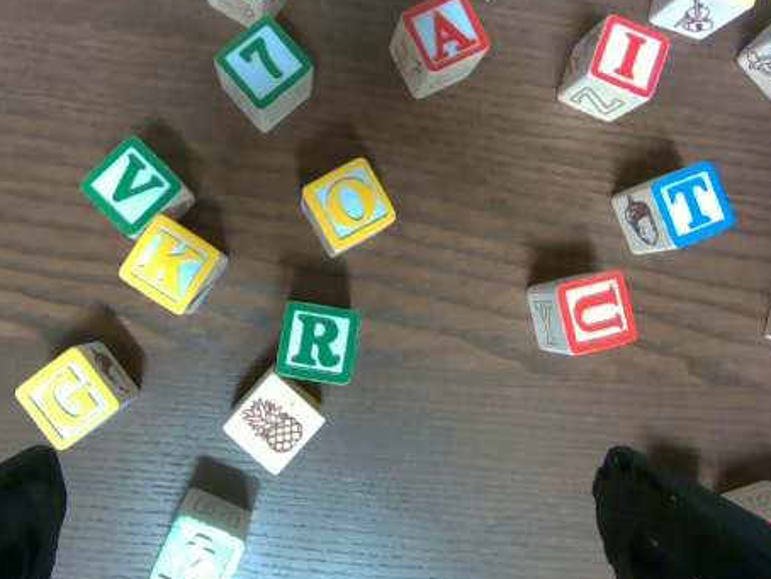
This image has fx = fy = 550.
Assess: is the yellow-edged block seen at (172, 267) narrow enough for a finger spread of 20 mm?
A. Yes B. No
B
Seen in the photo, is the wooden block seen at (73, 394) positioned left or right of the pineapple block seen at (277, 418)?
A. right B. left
B
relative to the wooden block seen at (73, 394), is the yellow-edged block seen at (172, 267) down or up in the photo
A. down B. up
B
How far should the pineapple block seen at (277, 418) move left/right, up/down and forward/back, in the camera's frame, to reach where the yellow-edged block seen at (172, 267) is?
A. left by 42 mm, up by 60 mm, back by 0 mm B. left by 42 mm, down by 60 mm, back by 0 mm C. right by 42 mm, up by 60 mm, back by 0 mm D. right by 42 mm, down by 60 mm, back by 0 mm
A
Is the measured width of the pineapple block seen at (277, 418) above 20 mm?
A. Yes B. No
A
